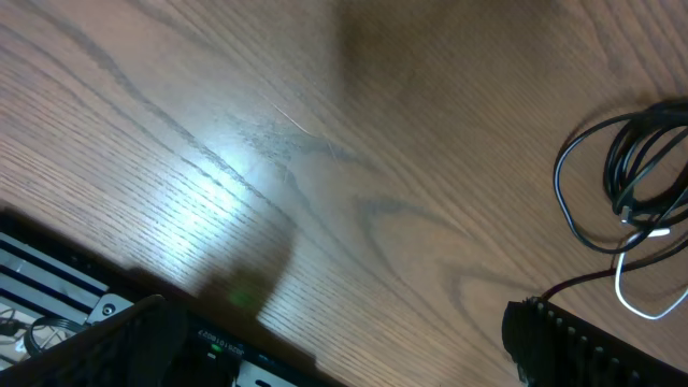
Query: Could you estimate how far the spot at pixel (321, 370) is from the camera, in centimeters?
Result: 35.1 cm
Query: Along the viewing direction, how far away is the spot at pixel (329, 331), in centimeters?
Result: 33.8 cm
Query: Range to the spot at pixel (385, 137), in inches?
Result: 11.3 in
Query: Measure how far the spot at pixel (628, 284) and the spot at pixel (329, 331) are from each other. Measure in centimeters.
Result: 30.8 cm
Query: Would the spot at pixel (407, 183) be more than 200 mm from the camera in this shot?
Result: Yes
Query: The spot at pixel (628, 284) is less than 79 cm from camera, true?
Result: Yes
